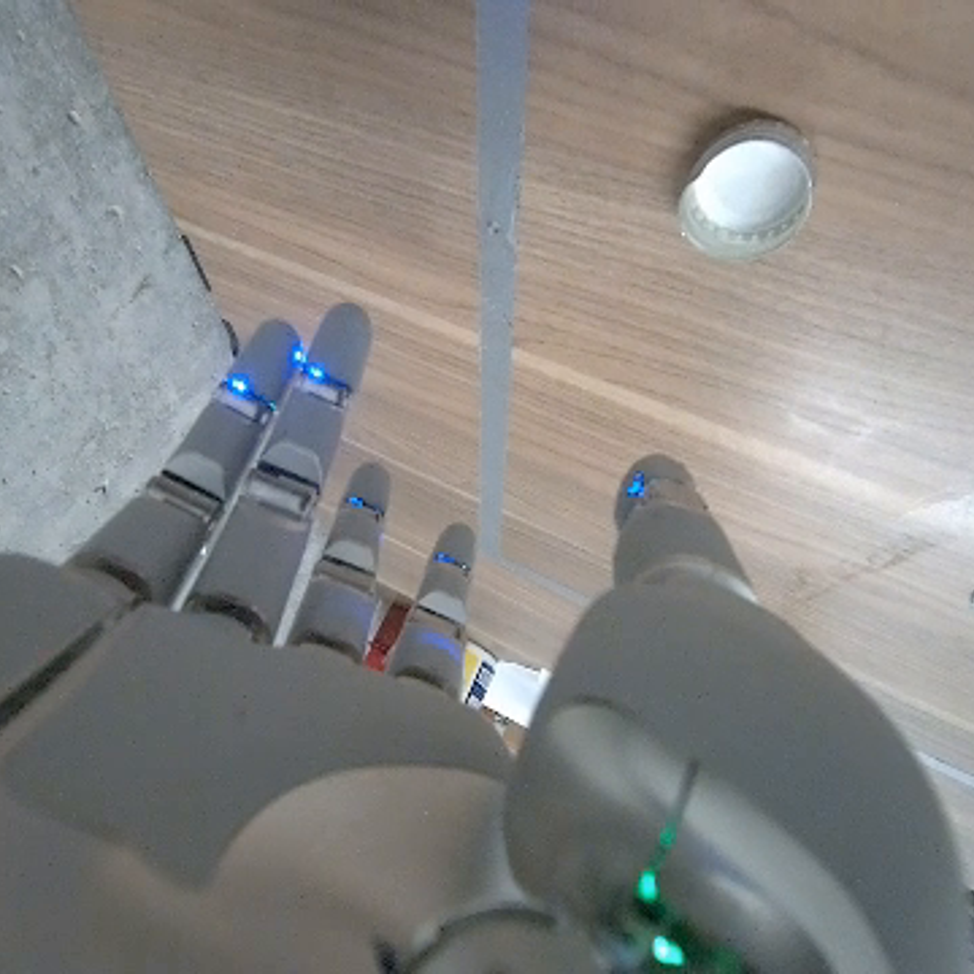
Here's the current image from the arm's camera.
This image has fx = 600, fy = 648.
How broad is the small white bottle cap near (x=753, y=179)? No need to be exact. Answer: About 4cm.
